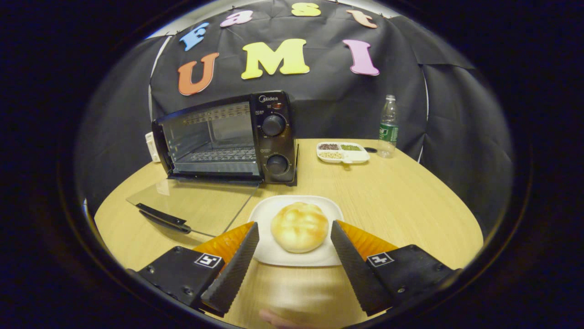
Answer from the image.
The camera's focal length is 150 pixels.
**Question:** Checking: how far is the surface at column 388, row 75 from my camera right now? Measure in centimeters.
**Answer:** Approx. 50.1 cm

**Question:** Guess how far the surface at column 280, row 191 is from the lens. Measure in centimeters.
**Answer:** Approx. 27.9 cm

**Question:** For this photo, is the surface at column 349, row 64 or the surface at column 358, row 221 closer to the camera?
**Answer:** The surface at column 358, row 221

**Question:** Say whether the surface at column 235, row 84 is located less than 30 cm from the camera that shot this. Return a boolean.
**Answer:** False

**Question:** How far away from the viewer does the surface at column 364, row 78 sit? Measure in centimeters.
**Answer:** Approx. 53.7 cm

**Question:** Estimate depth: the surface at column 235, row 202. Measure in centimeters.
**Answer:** Approx. 25.0 cm

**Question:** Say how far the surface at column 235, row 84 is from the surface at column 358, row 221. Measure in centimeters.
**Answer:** Approx. 80.8 cm

